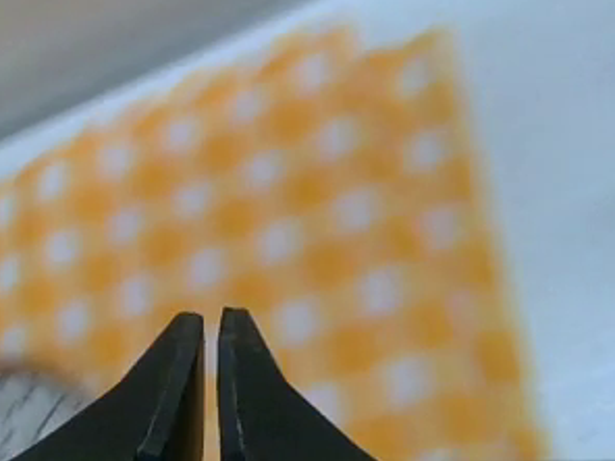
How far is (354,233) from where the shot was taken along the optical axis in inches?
19.63

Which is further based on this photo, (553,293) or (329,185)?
(329,185)

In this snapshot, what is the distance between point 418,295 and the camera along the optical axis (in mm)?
473

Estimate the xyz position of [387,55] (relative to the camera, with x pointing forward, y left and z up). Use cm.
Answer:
(54.2, -5.1, 11.5)

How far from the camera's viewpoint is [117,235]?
1.821 ft

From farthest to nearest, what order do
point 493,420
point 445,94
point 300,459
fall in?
point 445,94, point 493,420, point 300,459

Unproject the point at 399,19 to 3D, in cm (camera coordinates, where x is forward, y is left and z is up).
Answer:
(55.2, -6.1, 14.1)

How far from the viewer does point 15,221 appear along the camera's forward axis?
59.0 cm

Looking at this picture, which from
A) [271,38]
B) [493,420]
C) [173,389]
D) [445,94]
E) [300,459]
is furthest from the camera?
[271,38]

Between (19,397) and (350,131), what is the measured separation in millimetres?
279

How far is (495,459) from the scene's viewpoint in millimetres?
430

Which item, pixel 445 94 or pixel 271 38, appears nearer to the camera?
pixel 445 94

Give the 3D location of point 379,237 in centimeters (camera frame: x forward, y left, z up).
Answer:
(49.2, -4.2, -0.4)

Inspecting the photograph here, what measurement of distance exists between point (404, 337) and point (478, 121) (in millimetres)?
141

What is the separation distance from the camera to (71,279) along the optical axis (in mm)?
553

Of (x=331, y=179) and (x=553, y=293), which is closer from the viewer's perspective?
(x=553, y=293)

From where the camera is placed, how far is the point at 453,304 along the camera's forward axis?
465mm

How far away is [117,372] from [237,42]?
0.251 m

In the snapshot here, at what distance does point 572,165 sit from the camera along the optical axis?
478 millimetres

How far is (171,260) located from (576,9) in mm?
297

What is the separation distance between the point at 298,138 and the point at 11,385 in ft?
0.831

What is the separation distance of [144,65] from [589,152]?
12.62 inches

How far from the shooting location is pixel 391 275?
48.2 centimetres
